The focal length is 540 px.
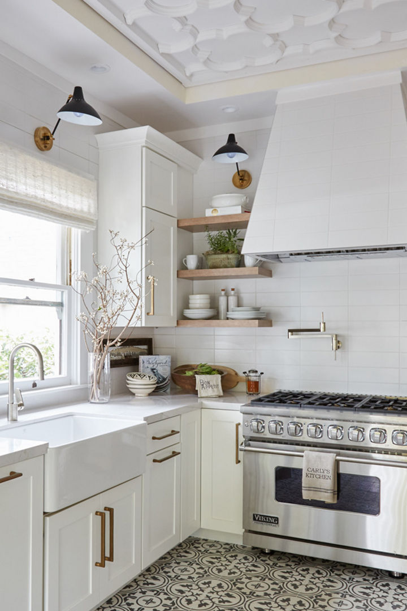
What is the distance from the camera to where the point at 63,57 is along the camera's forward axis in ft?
9.48

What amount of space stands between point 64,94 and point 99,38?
582mm

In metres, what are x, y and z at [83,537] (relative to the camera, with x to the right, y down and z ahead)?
(-0.50, 0.96, 2.22)

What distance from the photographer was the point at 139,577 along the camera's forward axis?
2791 millimetres

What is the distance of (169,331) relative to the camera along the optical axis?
4055mm

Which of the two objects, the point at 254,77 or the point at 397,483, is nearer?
the point at 397,483

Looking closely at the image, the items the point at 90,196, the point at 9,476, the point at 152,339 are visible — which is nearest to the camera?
the point at 9,476

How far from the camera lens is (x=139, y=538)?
2.64 meters

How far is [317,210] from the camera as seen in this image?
309 cm

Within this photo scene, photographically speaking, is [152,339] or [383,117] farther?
[152,339]

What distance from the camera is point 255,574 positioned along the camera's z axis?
286 cm

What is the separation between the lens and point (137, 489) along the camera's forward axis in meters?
2.63

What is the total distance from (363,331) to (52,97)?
2.36 metres

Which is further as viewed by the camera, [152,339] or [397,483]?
[152,339]

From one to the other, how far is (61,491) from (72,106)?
1.74 meters

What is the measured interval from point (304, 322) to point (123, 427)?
1599 mm

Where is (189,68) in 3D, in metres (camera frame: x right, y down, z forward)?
(-0.09, -1.42, 3.23)

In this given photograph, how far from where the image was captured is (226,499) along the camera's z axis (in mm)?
3217

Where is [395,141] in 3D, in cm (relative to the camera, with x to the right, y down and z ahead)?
(107, -91, 299)

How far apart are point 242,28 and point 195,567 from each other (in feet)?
9.44

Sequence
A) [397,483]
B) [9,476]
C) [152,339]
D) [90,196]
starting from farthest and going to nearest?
[152,339]
[90,196]
[397,483]
[9,476]

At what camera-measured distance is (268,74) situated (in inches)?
130

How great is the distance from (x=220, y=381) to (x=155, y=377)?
1.49 ft
